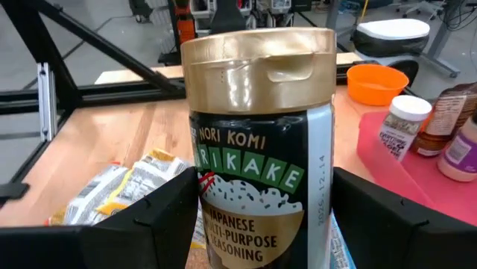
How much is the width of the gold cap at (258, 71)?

Around 23 millimeters

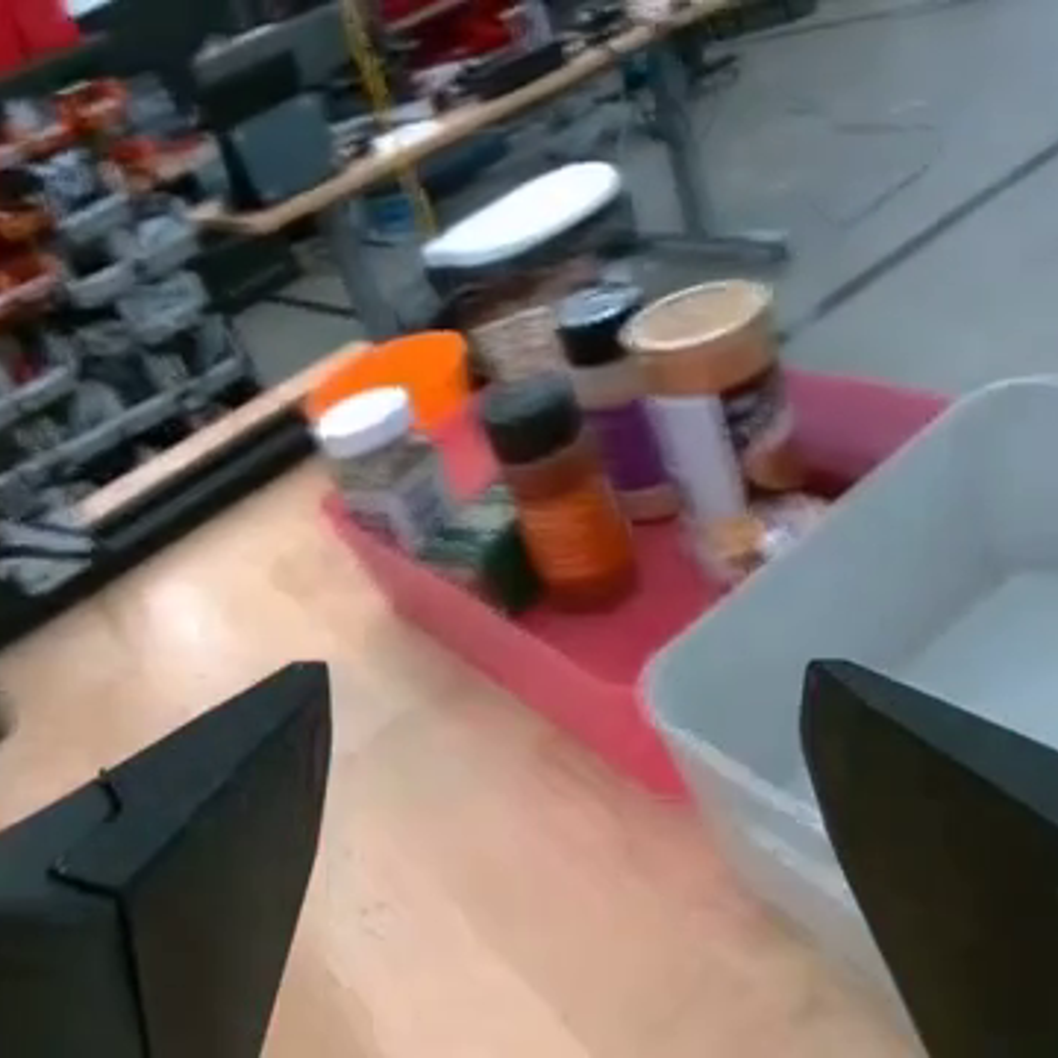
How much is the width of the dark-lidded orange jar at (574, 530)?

Around 41 millimeters

